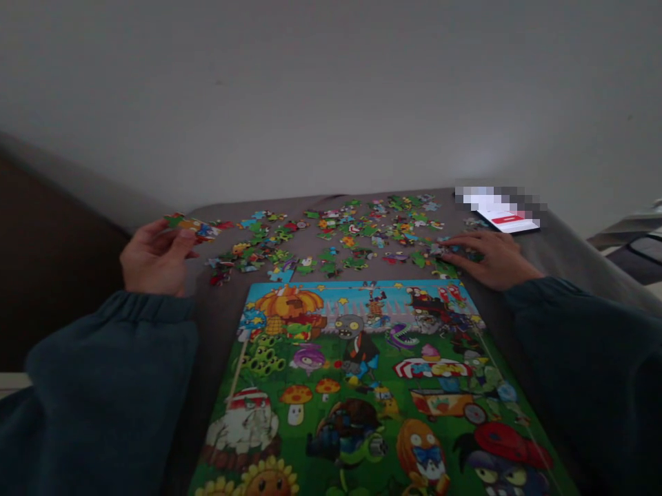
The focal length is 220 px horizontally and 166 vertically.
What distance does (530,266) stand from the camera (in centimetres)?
26.5

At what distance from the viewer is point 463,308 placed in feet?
0.93

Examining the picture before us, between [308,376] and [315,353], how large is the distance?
1.12 inches

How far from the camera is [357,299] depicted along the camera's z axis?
0.30 metres

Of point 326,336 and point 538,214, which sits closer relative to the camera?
point 326,336

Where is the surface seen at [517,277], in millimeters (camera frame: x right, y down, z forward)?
(223, 47, 261)

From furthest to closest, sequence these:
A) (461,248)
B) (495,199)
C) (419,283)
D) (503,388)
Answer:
(495,199) → (461,248) → (419,283) → (503,388)

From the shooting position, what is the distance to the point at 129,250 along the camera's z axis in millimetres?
247

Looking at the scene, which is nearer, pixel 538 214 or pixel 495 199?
pixel 538 214

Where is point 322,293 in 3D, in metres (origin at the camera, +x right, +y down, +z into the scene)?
(-0.011, 0.085, 0.307)

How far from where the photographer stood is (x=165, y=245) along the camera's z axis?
272 millimetres

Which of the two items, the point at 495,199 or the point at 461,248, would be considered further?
the point at 495,199

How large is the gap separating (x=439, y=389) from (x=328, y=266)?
0.738 ft

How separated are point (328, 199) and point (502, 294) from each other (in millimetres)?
359

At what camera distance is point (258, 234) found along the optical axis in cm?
39.3

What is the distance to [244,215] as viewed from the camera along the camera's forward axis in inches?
17.08

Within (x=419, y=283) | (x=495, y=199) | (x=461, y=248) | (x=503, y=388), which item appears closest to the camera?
(x=503, y=388)

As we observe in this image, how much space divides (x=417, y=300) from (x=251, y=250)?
27.0 centimetres

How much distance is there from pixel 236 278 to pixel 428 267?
0.950 ft

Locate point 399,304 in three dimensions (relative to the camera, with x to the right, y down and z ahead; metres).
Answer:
(0.091, 0.101, 0.292)

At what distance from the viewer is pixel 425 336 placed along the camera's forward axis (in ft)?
0.85

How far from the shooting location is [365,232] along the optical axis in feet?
1.27

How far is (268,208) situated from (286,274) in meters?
0.21
